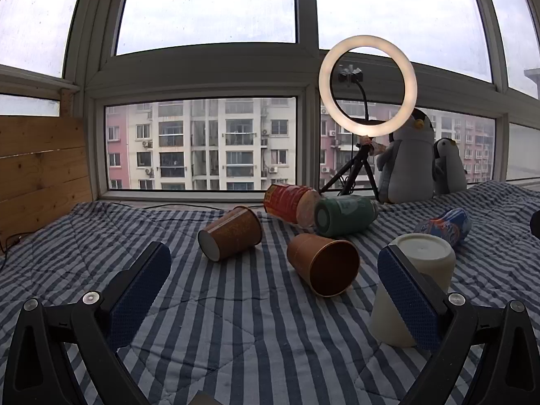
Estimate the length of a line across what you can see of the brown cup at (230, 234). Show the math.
Actual size: about 6.0 cm
Edges: (221, 217), (239, 251)
Size in the image = sqrt((239 - 221)^2 + (251 - 217)^2) = 38 px
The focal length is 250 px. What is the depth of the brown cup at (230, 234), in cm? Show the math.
Distance = focal length * actual size / size in the image = 250 * 6.0 / 38 = 39.5 cm
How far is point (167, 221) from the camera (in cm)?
51.5
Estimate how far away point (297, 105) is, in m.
0.739
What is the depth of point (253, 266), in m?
0.356
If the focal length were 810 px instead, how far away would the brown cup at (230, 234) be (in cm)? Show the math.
Distance = focal length * actual size / size in the image = 810 * 6.0 / 38 = 127.9 cm
